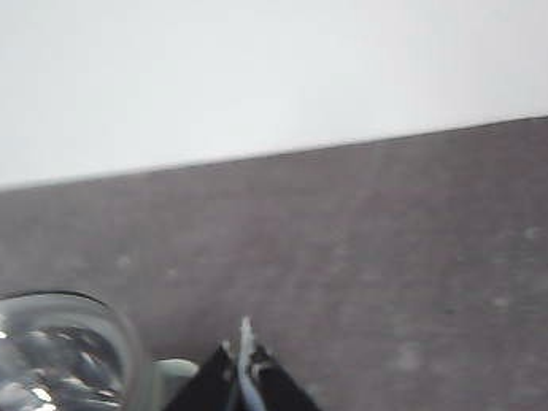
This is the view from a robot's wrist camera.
nearer item, the spot at pixel column 188, row 288 vs the spot at pixel column 64, row 362 ... the spot at pixel column 64, row 362
depth at the spot at pixel column 23, row 224 ... 0.959 m
camera-nearest of the spot at pixel column 324, row 376 and the spot at pixel column 61, row 243 ... the spot at pixel column 324, row 376
the spot at pixel column 293, row 116 depth (from camera) ... 0.865 m
3D distance between the spot at pixel column 61, row 243 and the spot at pixel column 293, row 116 ... 0.326 m
the spot at pixel column 547, row 354 distance to camera ... 0.508 m
distance between the spot at pixel column 188, row 288 and the spot at pixel column 23, row 224 ... 0.360 m
